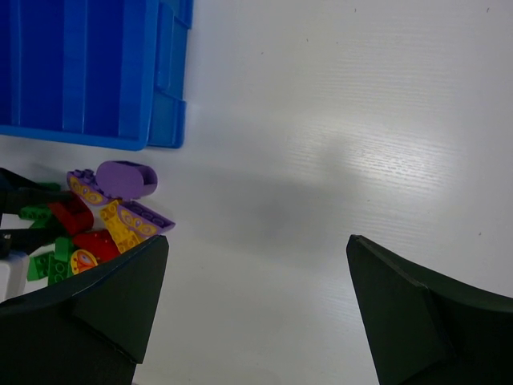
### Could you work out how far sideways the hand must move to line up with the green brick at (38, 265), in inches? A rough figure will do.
11 inches left

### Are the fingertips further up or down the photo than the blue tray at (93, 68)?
down

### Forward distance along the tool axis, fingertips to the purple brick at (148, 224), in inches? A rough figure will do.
approximately 5 inches

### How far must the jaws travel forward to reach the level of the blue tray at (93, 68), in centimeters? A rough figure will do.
approximately 24 centimeters

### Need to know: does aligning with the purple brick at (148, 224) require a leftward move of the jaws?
yes

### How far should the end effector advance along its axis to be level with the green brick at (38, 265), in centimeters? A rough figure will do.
approximately 12 centimeters

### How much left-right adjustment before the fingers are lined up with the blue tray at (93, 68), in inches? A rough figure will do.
7 inches left

